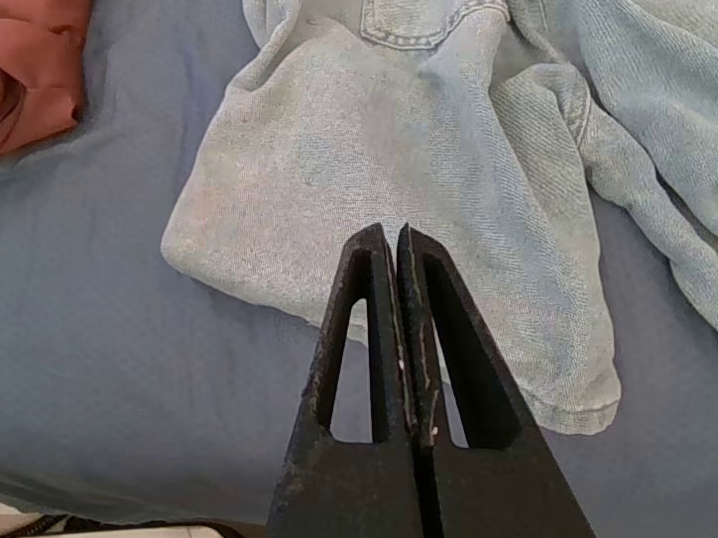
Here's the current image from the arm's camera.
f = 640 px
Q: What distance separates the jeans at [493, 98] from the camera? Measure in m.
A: About 0.375 m.
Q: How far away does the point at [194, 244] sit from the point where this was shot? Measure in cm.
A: The camera is 37.9 cm from the point at [194, 244].
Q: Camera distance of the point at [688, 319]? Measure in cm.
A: Somewhere near 35.6 cm.
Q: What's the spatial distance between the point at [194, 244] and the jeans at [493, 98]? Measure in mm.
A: My estimate is 197 mm.
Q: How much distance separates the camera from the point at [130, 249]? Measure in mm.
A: 430 mm from the camera.
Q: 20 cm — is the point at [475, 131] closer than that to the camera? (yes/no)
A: no
